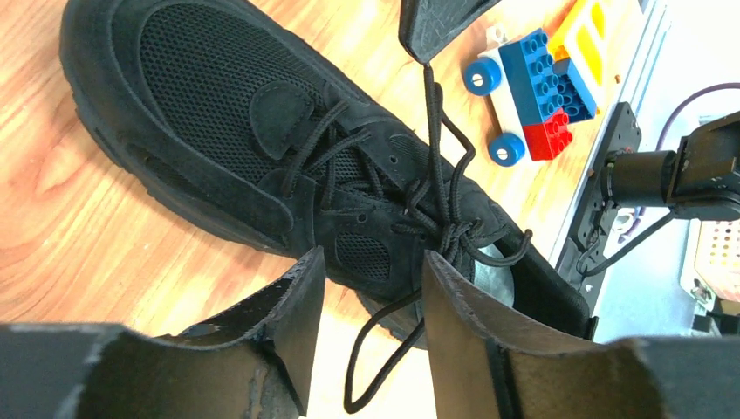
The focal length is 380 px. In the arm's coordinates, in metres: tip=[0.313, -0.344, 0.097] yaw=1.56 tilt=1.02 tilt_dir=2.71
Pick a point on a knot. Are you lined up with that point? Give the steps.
Knot: at (454, 234)
Where the gripper would land if lowered vertically: (361, 255)
Error right in the picture ≈ 0.030 m
Error up in the picture ≈ 0.009 m
Picture right, in the arm's axes = (cos(yaw), sin(yaw)) = (cos(1.56), sin(1.56)) = (0.011, 1.000)
Picture up, in the arm's axes = (-sin(yaw), cos(yaw)) = (-1.000, 0.011)
Move = error right × picture right + error up × picture up = 0.030 × (0.011, 1.000) + 0.009 × (-1.000, 0.011) = (-0.009, 0.030) m
Target = tip + move = (0.313, -0.344) + (-0.009, 0.030) = (0.304, -0.314) m
Distance to move = √((-0.009)² + 0.030²) = 0.031 m
Lined up (within 0.02 m)? 0.031 ≥ 0.02, so no
